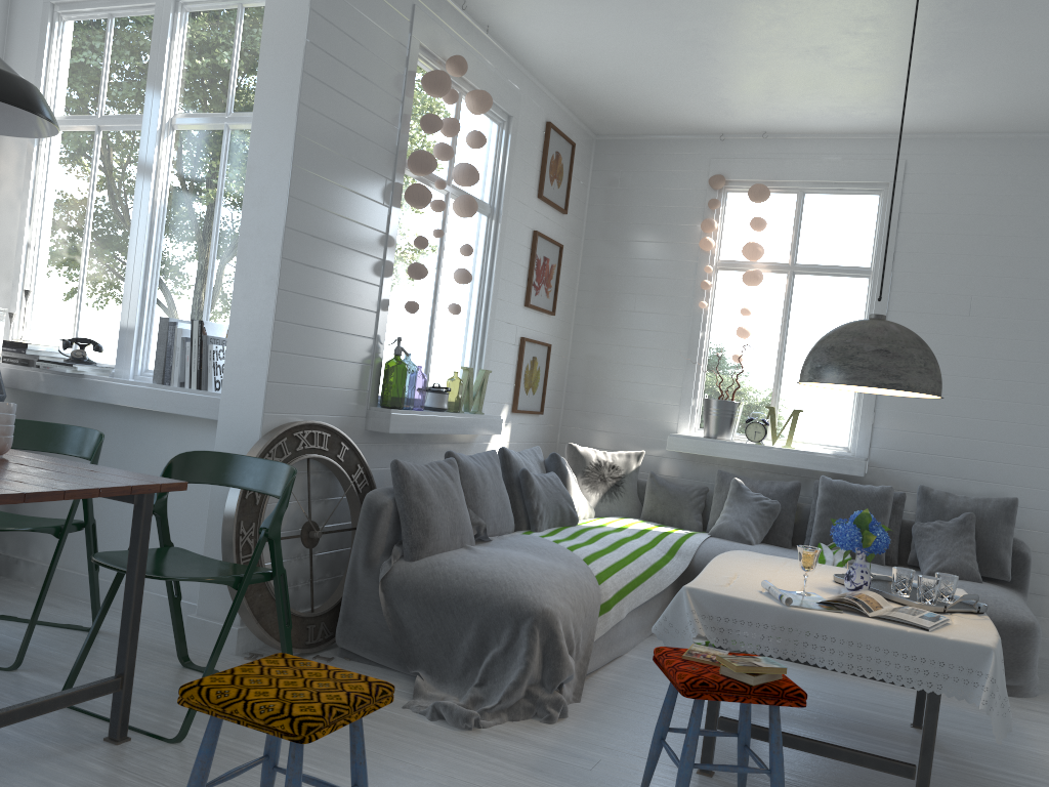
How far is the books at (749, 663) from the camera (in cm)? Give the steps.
Opposite edges: (720, 663), (786, 665)
True size ≈ 21.8 cm
Size in the image = √((786 - 720)² + (665 - 663)²) = 66 px
Focal length ≈ 910 px
Distance from the camera = focal length × true size / size in the image = 910 × 21.8 / 66 = 300.6 cm
